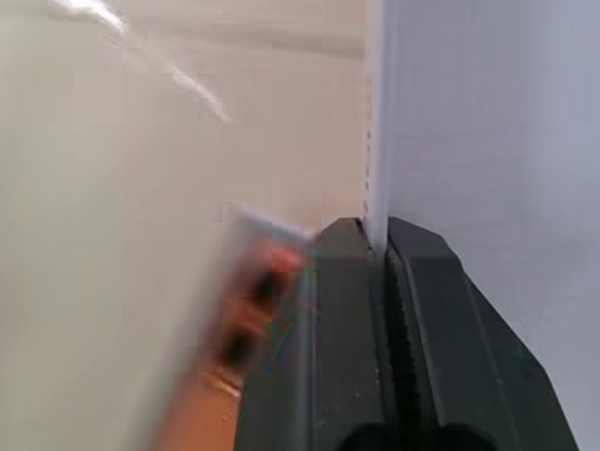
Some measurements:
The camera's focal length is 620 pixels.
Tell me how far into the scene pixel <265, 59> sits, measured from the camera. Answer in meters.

0.246 m

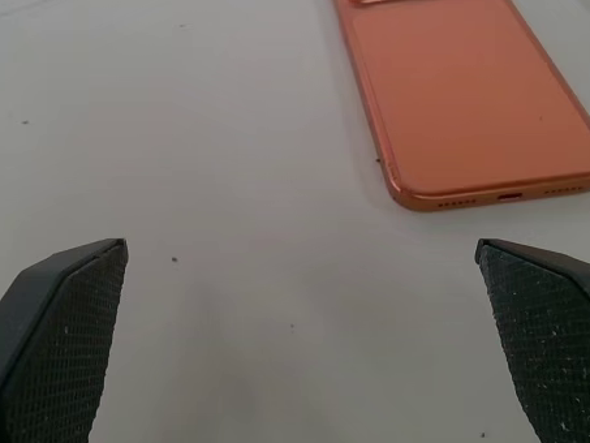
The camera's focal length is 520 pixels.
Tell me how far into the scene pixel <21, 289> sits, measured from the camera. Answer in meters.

0.069 m

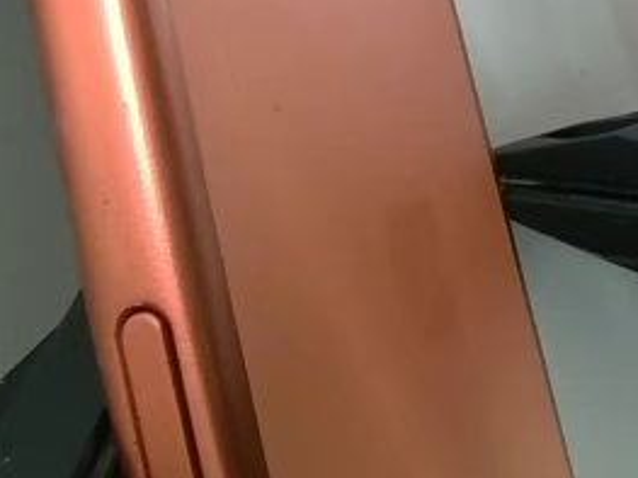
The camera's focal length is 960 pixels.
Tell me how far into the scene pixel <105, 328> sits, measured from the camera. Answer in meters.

0.062 m

